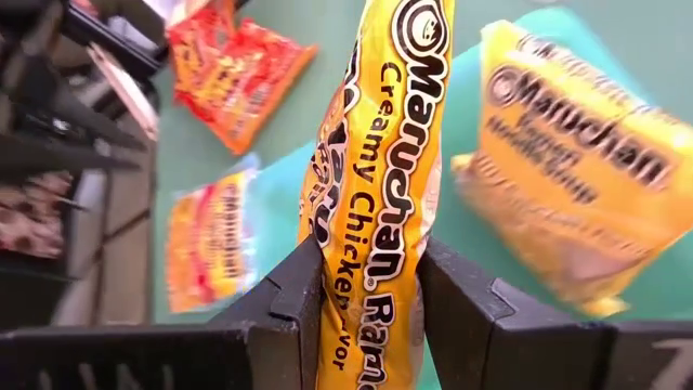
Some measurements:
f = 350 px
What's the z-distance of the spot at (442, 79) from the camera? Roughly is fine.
8 cm
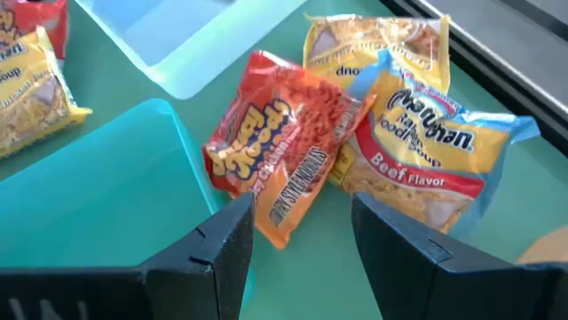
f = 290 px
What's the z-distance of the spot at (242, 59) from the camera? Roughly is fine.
34 cm
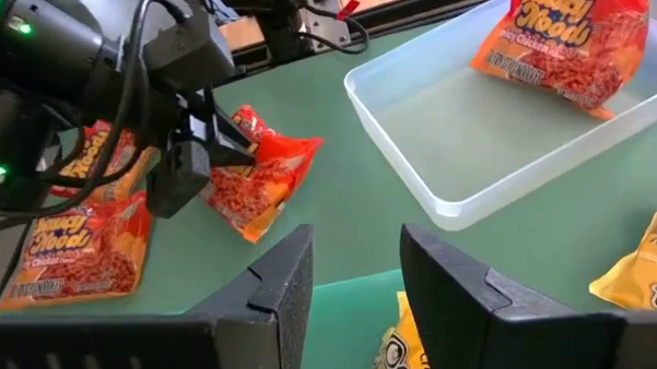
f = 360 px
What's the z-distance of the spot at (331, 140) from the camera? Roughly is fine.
42 cm
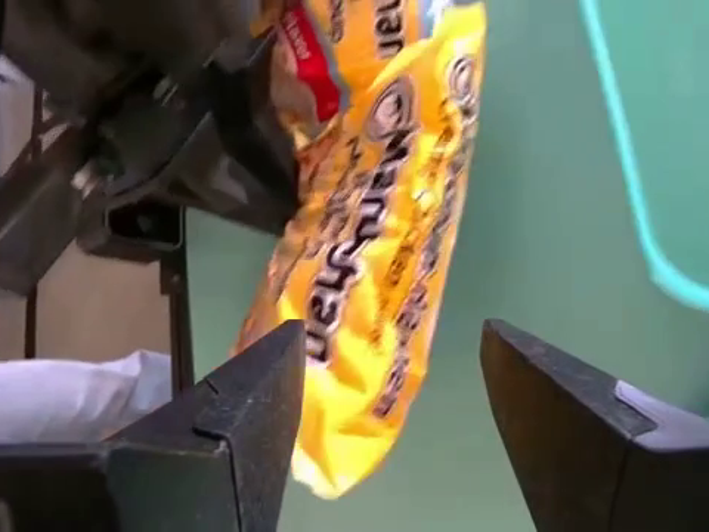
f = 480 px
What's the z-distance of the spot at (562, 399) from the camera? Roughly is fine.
7 cm
